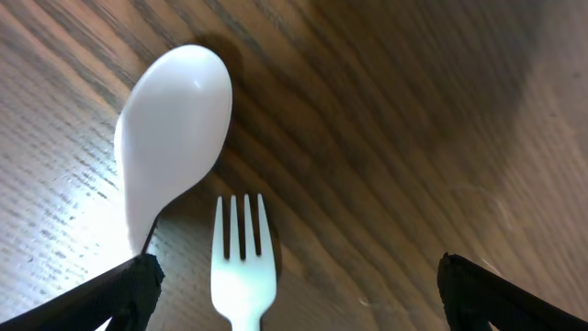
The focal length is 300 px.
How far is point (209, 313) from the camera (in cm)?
13.1
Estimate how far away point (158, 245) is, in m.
0.117
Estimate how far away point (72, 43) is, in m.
0.093
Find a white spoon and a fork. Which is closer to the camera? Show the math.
White spoon: pixel (172, 124), depth: about 10.1 cm
Fork: pixel (242, 277), depth: about 12.3 cm
Depths: 10.1 < 12.3
Answer: white spoon
